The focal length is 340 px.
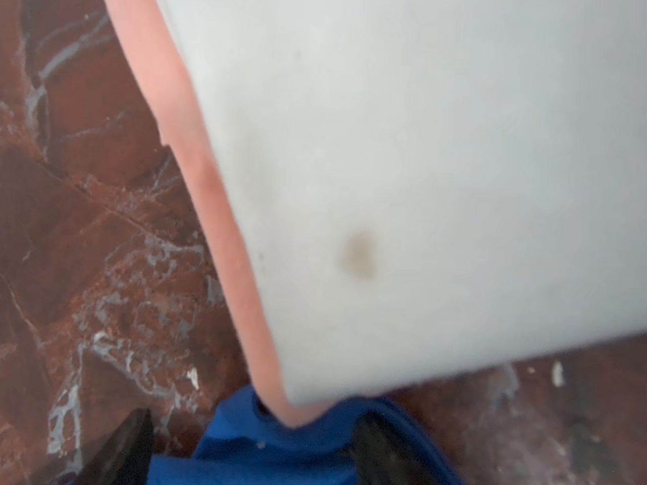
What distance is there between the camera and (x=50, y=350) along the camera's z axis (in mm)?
115

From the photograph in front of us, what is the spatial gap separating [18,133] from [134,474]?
0.131 m

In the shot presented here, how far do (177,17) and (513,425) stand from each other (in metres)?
0.120

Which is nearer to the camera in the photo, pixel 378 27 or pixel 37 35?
pixel 378 27

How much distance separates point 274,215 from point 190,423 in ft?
0.294

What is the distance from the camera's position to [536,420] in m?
0.102

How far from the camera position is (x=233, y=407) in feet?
0.350

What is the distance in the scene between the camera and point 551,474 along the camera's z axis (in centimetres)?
10.2

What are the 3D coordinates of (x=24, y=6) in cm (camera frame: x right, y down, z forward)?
(-12.3, -9.2, 11.4)

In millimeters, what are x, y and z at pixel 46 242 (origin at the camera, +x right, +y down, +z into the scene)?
(-110, 0, 115)

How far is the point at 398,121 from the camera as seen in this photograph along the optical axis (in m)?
0.055

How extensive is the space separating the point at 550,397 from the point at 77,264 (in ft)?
0.502

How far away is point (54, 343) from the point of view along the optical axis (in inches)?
4.53

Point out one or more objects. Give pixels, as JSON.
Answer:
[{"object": "peach tee", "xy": [177, 102]}]

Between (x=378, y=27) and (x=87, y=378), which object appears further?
(x=87, y=378)

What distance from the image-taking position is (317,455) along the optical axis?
104mm

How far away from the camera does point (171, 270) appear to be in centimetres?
11.0
